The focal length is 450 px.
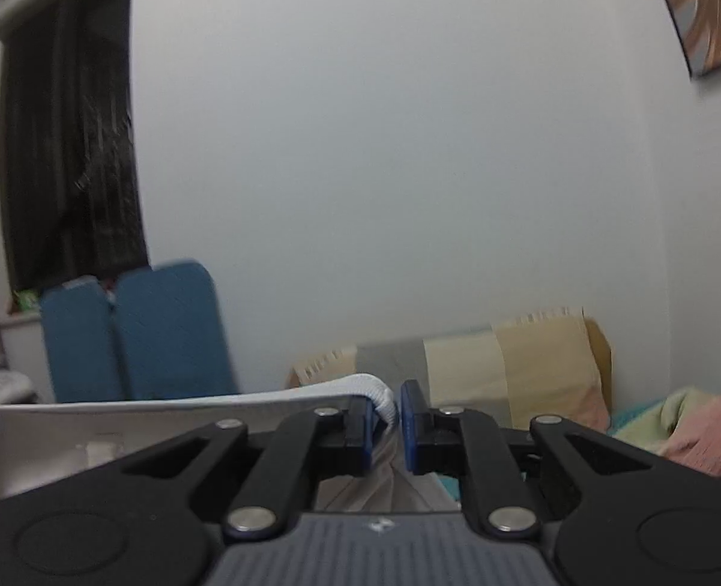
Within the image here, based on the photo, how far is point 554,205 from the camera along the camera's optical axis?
3.601ft

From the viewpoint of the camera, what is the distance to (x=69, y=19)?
1331 millimetres

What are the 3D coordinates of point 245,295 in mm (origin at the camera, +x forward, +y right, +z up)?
(1277, -337, -8)

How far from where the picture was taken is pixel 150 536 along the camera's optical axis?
0.163ft

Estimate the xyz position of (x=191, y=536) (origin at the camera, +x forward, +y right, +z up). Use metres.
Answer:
(0.051, -0.023, -0.033)

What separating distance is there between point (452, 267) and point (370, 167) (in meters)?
0.345

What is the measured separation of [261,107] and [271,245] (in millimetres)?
404

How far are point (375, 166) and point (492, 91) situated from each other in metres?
0.385

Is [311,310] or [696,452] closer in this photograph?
[696,452]

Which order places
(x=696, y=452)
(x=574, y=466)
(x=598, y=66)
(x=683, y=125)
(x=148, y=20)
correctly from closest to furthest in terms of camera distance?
1. (x=574, y=466)
2. (x=696, y=452)
3. (x=683, y=125)
4. (x=598, y=66)
5. (x=148, y=20)

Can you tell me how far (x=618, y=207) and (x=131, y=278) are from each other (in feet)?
4.816

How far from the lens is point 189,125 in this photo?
1.239 metres

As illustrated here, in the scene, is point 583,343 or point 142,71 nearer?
point 583,343

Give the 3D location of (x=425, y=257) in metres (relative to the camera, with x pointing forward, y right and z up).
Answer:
(1.166, 0.170, 0.094)

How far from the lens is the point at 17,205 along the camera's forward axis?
153.2cm

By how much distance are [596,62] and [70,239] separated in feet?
6.318

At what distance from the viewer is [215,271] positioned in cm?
128.8

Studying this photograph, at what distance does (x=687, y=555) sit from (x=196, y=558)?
0.212ft

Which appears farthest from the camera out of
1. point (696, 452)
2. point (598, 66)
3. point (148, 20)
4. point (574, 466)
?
point (148, 20)

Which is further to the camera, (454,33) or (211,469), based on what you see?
(454,33)

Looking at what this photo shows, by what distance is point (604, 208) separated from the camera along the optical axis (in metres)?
1.077

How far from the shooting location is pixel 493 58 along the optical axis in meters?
1.073

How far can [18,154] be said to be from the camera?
1.499m
